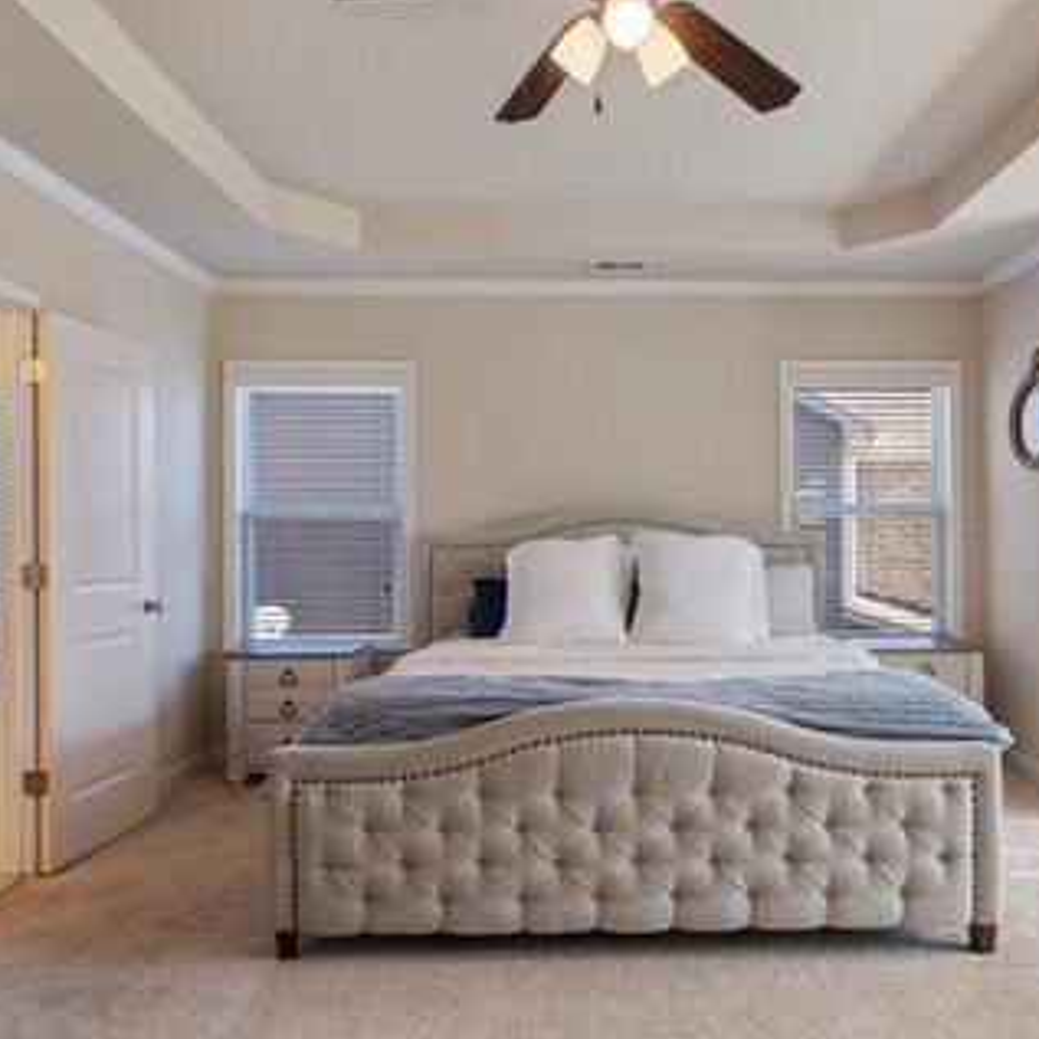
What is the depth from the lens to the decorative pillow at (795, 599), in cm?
482.4
